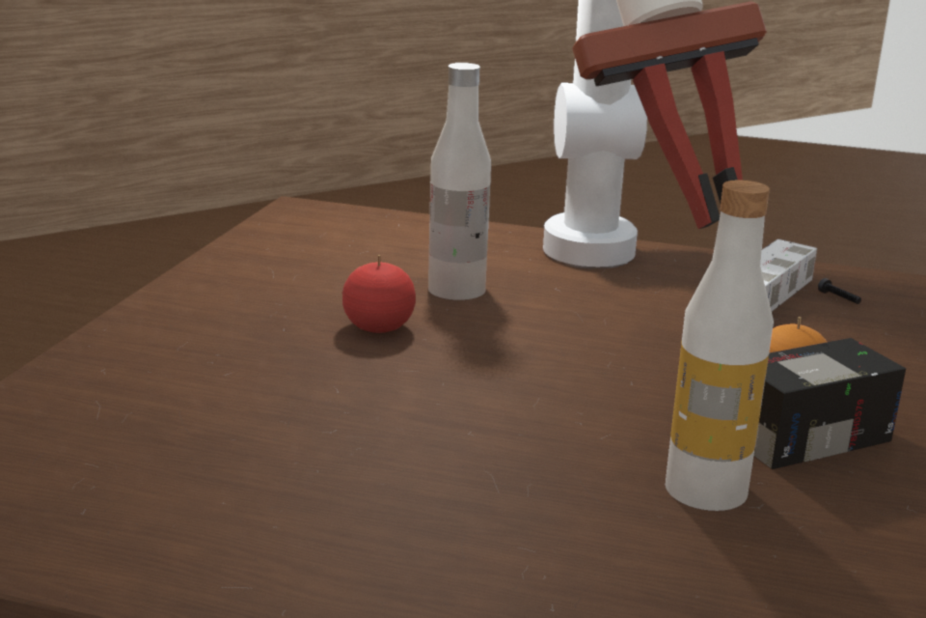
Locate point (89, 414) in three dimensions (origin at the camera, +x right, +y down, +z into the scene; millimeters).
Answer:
(-300, 85, 922)

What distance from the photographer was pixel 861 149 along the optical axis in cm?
532.6

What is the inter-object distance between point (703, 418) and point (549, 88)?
166.02 inches

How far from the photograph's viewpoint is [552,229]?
4.201 feet

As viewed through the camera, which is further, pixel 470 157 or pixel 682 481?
pixel 470 157

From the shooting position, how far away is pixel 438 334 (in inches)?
42.89

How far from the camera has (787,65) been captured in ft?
18.608

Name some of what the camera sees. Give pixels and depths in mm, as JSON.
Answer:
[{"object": "bolt", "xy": [829, 287], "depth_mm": 1212}]

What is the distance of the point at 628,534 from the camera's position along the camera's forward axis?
79.0 centimetres

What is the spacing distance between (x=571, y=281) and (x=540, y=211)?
3.088 m

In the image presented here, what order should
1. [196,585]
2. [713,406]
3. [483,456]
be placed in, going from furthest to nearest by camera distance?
[483,456]
[713,406]
[196,585]

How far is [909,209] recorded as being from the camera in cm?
448.2

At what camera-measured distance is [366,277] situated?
3.472 feet

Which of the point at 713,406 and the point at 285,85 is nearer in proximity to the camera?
the point at 713,406

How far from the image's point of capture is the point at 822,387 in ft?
2.841

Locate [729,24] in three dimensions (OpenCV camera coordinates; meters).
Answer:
(0.193, -0.206, 0.834)

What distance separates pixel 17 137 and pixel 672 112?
3346 mm

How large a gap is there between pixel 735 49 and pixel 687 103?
4683mm
